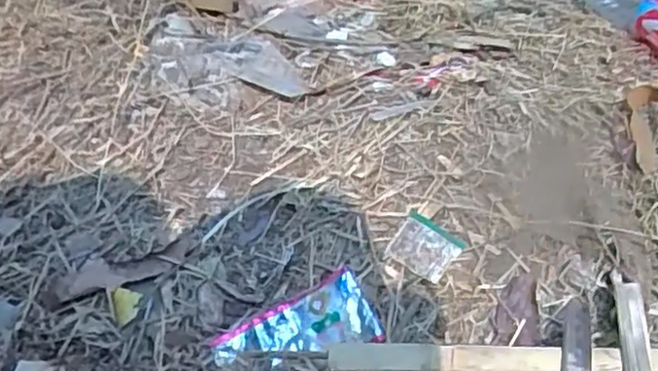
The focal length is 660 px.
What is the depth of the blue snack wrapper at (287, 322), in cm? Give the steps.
Endpoints: (211, 345), (377, 315)
Physical size: about 14.0 cm
Apparent size = sqrt((377 - 211)^2 + (345 - 315)^2) = 169 px
Depth = focal length * physical size / apparent size = 660 * 14.0 / 169 = 54.7 cm
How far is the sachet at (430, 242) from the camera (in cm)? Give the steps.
Endpoints: (397, 231), (449, 265)
Physical size: about 5.5 cm
Apparent size = sqrt((449 - 397)^2 + (265 - 231)^2) = 62 px
Depth = focal length * physical size / apparent size = 660 * 5.5 / 62 = 58.5 cm
